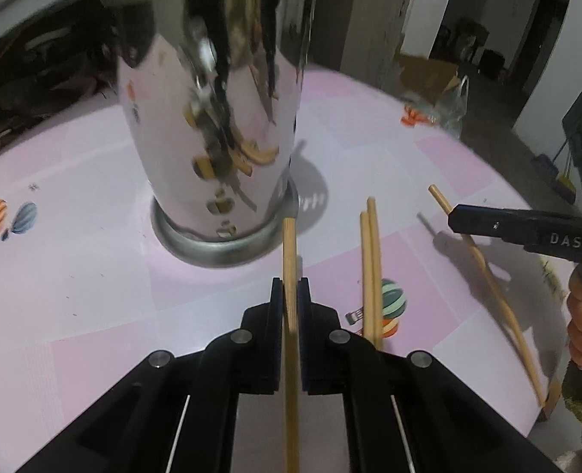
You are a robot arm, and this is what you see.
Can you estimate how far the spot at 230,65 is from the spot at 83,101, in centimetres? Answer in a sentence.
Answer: They're about 35.6 centimeters apart.
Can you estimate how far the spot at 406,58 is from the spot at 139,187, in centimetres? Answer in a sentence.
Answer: They're about 83.1 centimeters apart.
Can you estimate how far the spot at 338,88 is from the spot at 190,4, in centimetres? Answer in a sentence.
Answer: They're about 33.8 centimeters apart.
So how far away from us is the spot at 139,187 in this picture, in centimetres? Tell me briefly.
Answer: 20.9 centimeters, roughly.
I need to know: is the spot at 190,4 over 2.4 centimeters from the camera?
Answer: Yep
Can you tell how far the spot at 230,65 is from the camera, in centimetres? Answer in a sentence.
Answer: The camera is 8.0 centimeters from the spot at 230,65.
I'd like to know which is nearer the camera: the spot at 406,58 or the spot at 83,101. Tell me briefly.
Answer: Going with the spot at 83,101.
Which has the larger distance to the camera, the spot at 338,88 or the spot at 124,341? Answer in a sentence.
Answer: It would be the spot at 338,88.
